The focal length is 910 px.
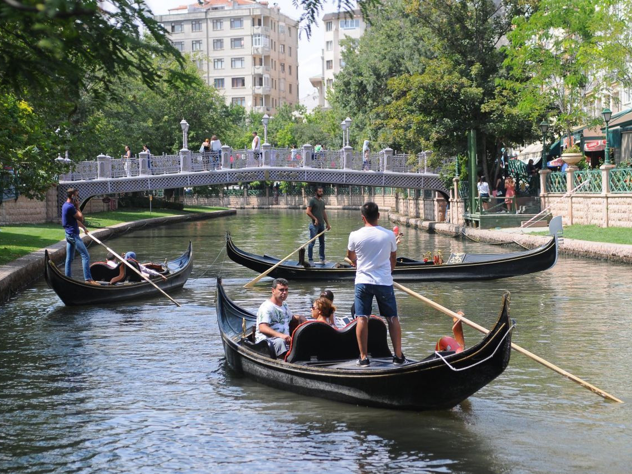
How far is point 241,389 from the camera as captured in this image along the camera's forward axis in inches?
337

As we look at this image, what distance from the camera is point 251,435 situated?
7.11 m

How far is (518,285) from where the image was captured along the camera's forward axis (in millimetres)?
16468

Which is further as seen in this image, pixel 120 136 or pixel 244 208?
pixel 244 208

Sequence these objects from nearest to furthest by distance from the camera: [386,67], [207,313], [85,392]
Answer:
[85,392], [207,313], [386,67]

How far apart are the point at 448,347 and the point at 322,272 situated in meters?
9.21

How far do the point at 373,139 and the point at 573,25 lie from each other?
16245 millimetres

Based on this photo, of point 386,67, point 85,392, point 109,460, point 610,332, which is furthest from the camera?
point 386,67

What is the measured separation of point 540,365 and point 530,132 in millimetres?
22563

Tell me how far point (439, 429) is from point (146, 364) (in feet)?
12.4

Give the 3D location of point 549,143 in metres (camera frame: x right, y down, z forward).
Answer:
(8.77, -3.53, 34.24)

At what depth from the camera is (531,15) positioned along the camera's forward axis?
29.5m

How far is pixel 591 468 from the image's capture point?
243 inches

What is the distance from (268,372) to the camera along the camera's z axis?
8395 mm

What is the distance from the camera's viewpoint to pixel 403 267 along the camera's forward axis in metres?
16.7

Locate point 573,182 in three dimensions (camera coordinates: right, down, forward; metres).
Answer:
(7.37, -1.56, 26.03)

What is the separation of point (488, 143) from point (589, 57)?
6.72m

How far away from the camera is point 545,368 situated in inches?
364

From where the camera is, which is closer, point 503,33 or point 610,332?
point 610,332

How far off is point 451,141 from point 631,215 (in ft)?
35.6

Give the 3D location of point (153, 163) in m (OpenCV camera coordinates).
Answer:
(-6.19, -2.80, 34.84)

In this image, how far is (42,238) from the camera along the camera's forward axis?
2375 centimetres
